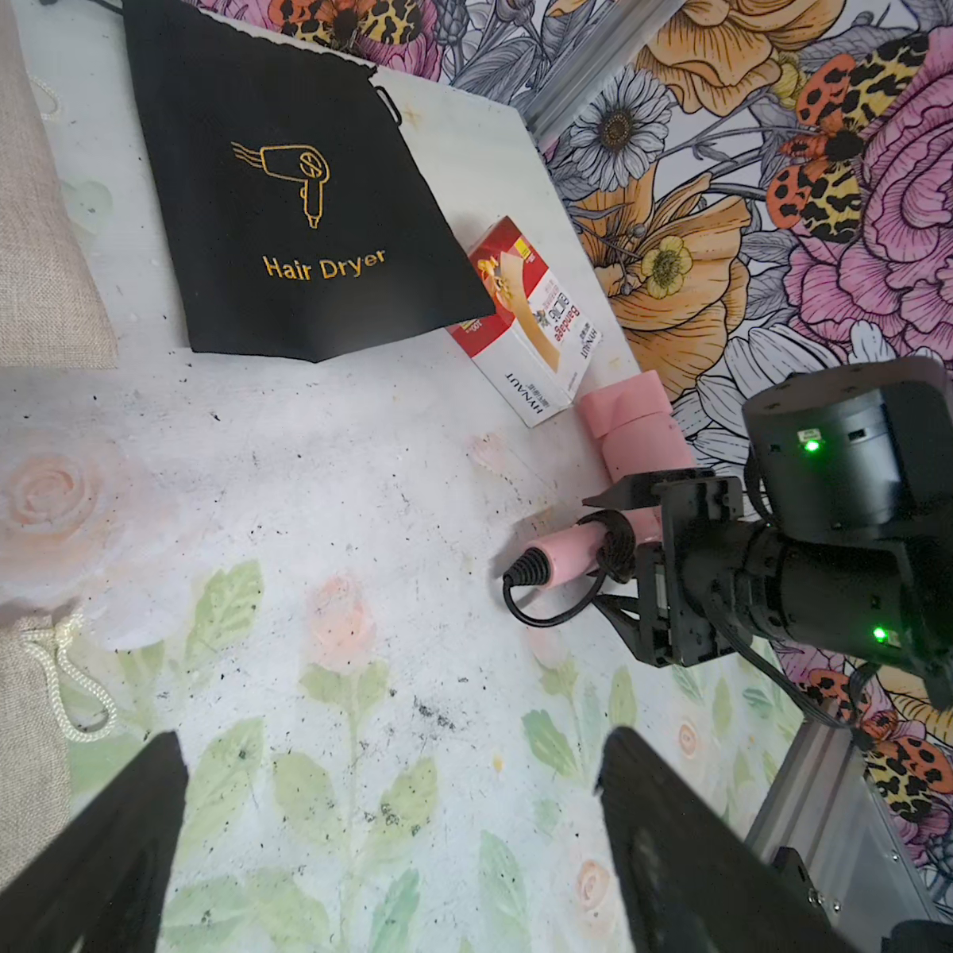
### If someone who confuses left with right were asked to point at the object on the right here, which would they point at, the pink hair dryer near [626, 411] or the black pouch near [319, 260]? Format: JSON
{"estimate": "the black pouch"}

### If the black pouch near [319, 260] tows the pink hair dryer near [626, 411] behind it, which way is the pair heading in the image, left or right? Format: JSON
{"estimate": "left"}

